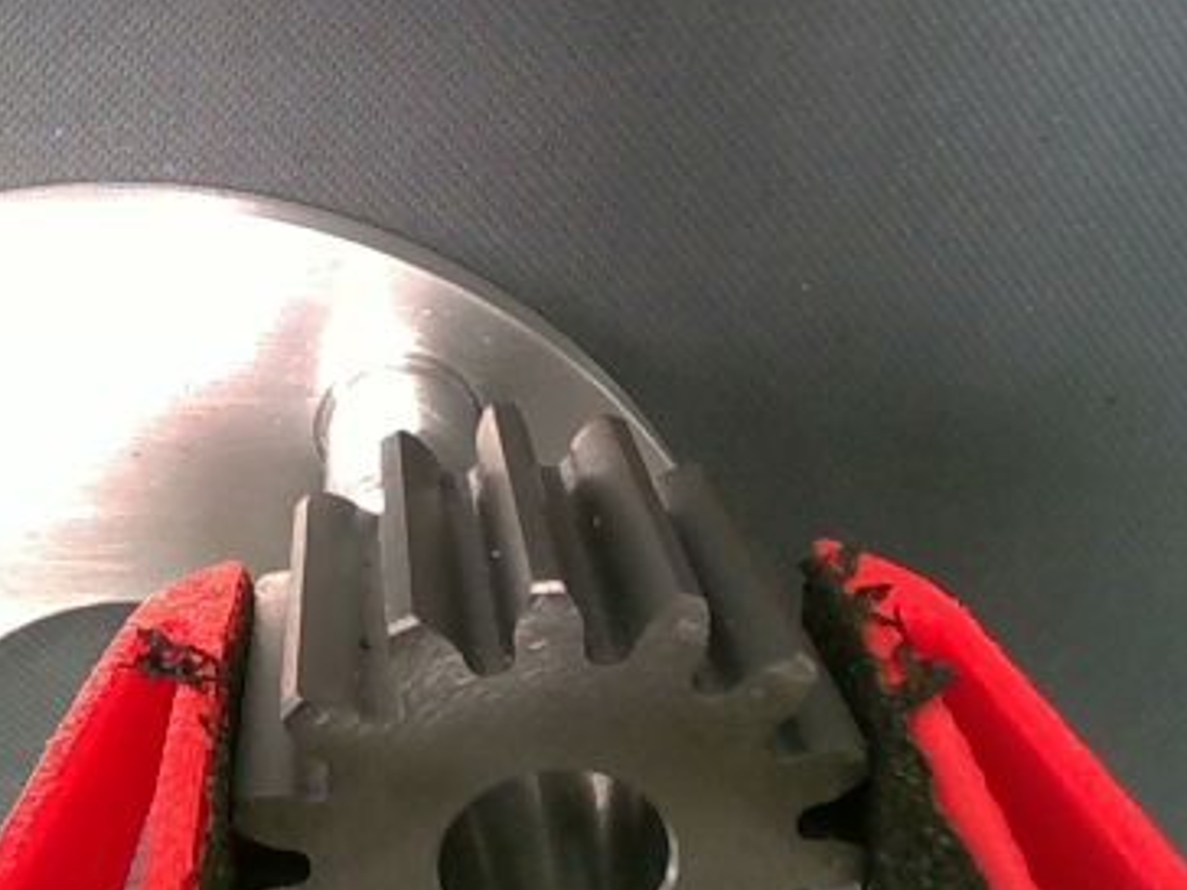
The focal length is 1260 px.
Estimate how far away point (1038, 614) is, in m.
0.148
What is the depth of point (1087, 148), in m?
0.130
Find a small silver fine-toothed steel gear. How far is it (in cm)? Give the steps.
Pixel: (546, 718)
Endpoints: (246, 735), (856, 735)
Apparent size = 856 - 246 = 610 px
Real size ≈ 3.8 cm
Depth = focal length · real size / apparent size = 1260 · 3.8 / 610 = 7.8 cm
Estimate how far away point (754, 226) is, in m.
0.131
